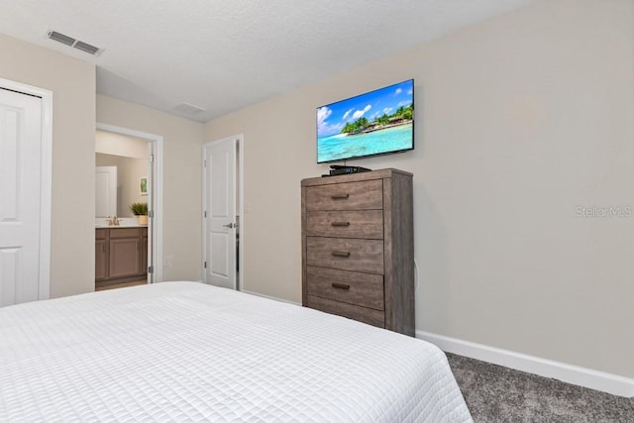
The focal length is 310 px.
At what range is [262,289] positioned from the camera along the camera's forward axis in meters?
3.68

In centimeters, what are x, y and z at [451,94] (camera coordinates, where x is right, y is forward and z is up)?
(102, 234, 89)

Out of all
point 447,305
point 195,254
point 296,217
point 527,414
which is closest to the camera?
point 527,414

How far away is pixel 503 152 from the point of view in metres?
2.12

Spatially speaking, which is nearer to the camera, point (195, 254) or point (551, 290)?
point (551, 290)

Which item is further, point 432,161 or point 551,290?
point 432,161

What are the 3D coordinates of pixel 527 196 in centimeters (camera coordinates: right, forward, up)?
(139, 203, 10)

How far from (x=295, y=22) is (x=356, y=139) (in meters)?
1.03

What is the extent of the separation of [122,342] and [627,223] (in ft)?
8.16

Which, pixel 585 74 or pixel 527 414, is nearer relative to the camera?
pixel 527 414

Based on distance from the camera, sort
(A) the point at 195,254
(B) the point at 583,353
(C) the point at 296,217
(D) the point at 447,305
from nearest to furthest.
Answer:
(B) the point at 583,353 → (D) the point at 447,305 → (C) the point at 296,217 → (A) the point at 195,254

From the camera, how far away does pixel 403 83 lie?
2463 millimetres

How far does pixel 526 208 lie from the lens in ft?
6.67

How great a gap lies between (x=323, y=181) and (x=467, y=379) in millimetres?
1654

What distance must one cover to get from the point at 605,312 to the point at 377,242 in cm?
136

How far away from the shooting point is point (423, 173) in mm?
2469

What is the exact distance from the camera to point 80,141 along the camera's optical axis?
2.74 meters

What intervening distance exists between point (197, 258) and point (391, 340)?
3.97m

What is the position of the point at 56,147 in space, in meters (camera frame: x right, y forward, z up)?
(-2.21, 2.61, 0.55)

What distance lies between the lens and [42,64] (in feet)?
8.34

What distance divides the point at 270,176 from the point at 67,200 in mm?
1907

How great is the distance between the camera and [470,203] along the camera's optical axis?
88.7 inches

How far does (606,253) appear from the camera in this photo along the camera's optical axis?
179 cm
